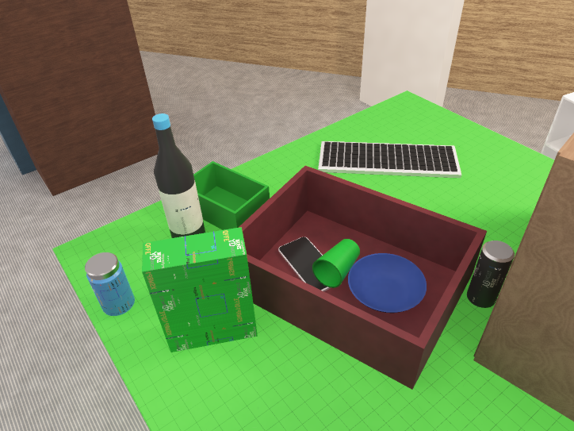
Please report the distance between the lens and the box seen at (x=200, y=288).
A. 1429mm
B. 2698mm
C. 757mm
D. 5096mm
C. 757mm
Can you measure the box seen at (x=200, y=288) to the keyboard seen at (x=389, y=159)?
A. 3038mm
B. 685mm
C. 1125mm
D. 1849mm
B. 685mm
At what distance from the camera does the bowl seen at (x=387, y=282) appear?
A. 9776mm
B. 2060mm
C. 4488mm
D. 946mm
D. 946mm
